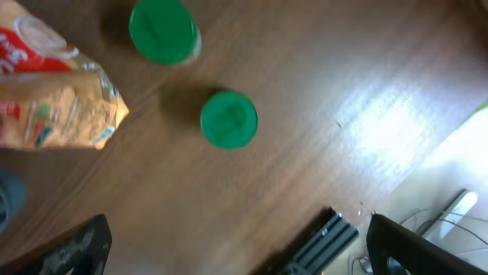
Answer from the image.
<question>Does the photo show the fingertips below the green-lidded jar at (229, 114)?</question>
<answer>Yes.</answer>
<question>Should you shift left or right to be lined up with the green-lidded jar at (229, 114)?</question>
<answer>Left.</answer>
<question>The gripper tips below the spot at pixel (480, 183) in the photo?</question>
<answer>Yes.</answer>
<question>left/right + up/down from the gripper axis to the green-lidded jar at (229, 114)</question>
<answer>Left by 0.6 in, down by 0.8 in.</answer>
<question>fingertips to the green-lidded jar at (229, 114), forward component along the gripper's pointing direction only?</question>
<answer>7.5 in.</answer>
